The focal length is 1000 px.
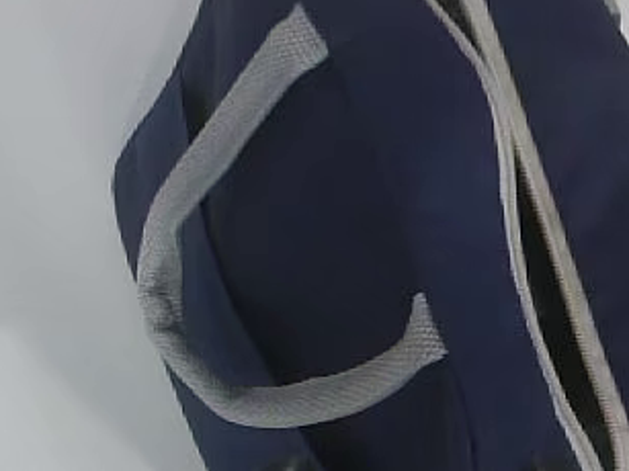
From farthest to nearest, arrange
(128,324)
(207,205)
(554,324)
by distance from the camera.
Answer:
(128,324) → (207,205) → (554,324)

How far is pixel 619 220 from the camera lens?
1.097ft

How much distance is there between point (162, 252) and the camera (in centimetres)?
38.2

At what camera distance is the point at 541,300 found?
0.31m

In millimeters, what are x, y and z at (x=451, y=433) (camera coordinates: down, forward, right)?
(59, 297, 41)

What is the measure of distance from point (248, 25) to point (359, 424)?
0.14 metres

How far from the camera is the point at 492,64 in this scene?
329mm

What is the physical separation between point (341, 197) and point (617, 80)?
112 millimetres

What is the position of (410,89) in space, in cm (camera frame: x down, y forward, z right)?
(-4.5, 30.9, 3.0)

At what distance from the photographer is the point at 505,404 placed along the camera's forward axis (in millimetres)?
294

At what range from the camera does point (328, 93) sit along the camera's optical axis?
1.042 feet

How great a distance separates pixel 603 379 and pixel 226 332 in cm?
14.1

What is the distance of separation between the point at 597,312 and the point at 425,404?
0.221 ft

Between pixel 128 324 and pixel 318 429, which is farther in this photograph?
pixel 128 324

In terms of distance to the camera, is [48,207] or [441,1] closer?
[441,1]

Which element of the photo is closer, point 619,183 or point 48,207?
point 619,183

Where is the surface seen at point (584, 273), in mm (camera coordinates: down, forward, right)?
(12, 325, 89)

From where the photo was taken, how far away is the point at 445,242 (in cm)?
29.8

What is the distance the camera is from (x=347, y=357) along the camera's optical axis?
333 millimetres

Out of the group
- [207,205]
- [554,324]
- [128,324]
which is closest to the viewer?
[554,324]

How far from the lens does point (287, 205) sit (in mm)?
347

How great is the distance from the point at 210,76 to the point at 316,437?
13.9 centimetres

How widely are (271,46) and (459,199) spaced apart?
3.06 inches
